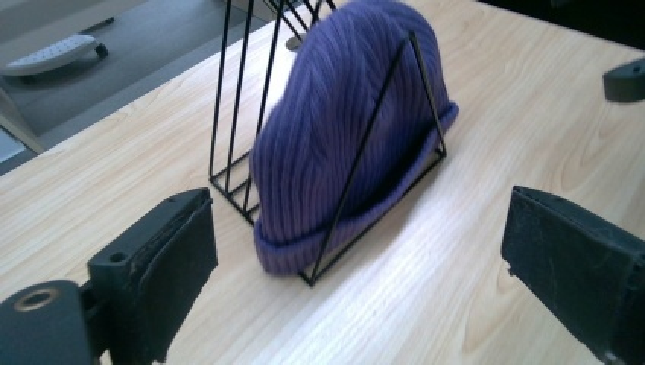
the spot at [2, 253] observed depth:
31.7 centimeters.
measured depth of the spot at [25, 126]:
122.9 centimeters.
foreground pick, the spot at [55, 17] vs the spot at [481, 158]:
The spot at [481, 158].
the spot at [522, 49] distance from viewpoint:
43.3 centimeters.
